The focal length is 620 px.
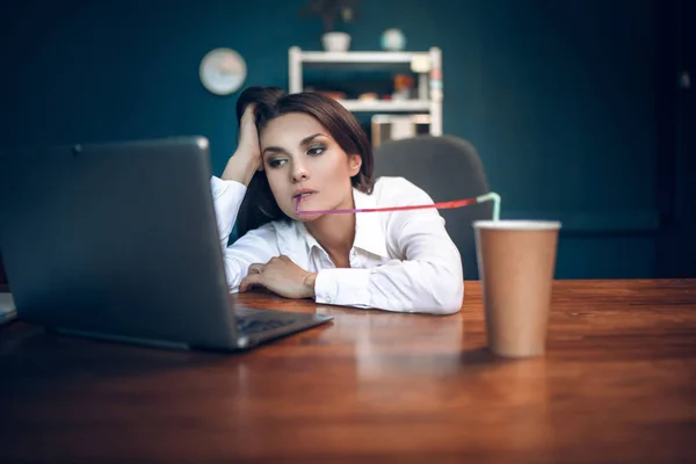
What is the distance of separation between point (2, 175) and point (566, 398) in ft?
2.12

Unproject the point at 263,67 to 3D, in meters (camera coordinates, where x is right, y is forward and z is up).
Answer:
(-0.53, 3.90, 1.03)

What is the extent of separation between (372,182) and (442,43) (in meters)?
2.65

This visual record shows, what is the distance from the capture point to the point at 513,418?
1.48 ft

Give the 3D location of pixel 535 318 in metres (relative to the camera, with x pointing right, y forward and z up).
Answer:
(0.19, 0.61, -0.09)

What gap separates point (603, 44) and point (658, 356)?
3817 mm

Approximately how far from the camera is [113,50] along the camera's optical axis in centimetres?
393

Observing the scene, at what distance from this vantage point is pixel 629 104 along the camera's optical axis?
399cm

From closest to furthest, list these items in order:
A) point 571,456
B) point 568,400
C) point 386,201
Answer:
point 571,456 → point 568,400 → point 386,201

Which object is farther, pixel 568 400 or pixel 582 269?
pixel 582 269

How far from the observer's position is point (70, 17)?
393 cm

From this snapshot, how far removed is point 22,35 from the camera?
3.94m

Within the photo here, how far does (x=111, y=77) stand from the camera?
12.9ft

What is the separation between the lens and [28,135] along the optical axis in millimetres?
3941

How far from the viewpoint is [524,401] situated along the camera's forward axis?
49 centimetres

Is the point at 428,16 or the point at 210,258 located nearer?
the point at 210,258

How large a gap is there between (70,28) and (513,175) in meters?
2.97

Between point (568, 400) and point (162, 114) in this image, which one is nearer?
point (568, 400)

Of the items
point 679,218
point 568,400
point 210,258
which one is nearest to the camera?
point 568,400

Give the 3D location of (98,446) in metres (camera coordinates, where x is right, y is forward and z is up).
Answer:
(-0.17, 0.41, -0.14)

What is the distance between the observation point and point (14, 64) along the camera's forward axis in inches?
155

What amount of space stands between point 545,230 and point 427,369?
0.56 ft

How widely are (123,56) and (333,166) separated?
9.98ft
